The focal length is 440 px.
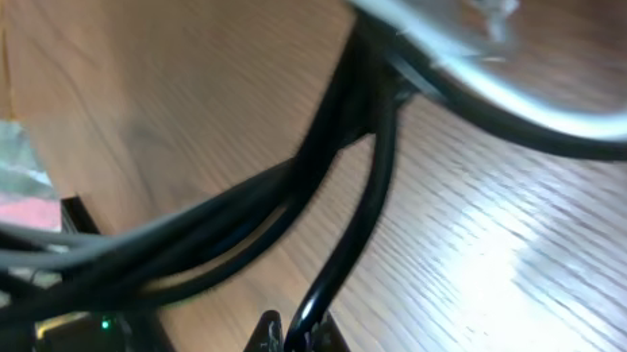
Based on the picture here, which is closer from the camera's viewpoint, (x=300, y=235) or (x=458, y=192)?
(x=458, y=192)

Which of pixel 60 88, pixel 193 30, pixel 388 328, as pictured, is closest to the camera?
pixel 388 328

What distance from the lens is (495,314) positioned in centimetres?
15.6

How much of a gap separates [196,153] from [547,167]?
217 millimetres

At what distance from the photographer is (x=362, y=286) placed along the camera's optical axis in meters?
0.201

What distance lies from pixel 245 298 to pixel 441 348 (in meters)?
0.142

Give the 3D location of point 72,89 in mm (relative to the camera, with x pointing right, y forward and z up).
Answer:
(-269, 475, 97)

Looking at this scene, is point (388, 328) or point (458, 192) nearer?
point (458, 192)

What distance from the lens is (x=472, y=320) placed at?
16.3cm

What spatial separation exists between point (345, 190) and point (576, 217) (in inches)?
3.59

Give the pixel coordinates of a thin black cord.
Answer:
(329, 265)

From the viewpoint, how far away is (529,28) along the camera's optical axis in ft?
0.438

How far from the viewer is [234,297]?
0.289 meters

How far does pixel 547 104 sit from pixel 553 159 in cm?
1.6

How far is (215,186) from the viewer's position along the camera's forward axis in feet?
0.925

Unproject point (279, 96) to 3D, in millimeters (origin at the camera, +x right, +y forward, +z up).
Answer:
(-18, 220, 39)

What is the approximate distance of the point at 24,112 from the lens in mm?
695

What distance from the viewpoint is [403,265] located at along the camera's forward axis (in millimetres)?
181
